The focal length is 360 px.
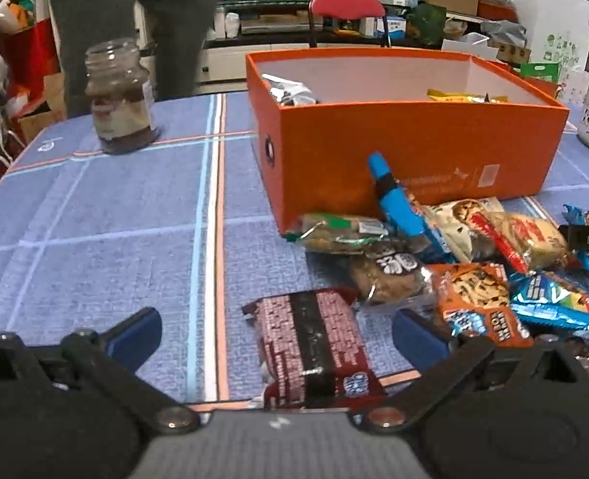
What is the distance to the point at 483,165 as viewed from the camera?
0.275m

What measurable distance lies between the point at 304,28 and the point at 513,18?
1.164 m

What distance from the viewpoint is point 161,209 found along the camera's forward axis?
0.306 metres

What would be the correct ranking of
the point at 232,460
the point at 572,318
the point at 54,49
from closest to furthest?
the point at 232,460
the point at 572,318
the point at 54,49

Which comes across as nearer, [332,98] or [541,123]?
[541,123]

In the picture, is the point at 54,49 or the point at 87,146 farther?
the point at 54,49

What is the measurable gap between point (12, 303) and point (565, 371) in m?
0.327

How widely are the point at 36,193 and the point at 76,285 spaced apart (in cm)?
18.1

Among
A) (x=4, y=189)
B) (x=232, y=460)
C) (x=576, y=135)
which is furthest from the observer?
(x=576, y=135)

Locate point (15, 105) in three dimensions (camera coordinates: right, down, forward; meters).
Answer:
(-1.217, -0.571, 1.145)

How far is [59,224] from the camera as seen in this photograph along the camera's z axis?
11.35 inches

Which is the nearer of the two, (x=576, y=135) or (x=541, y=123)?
(x=541, y=123)

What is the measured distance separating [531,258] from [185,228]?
26.3 cm

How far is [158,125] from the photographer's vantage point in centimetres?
44.4

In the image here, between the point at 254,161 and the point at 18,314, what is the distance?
10.50 inches

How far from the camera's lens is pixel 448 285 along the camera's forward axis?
208 mm

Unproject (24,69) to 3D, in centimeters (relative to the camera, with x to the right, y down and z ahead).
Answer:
(-125.1, -77.4, 118.6)

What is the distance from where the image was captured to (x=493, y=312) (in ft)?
0.590

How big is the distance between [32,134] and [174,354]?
143.3 centimetres

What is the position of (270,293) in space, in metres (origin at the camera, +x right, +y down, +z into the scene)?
(-0.016, 0.036, 0.238)

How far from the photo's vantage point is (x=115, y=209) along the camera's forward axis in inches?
12.04

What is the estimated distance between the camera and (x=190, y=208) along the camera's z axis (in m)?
0.306

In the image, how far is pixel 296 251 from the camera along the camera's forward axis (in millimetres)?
268
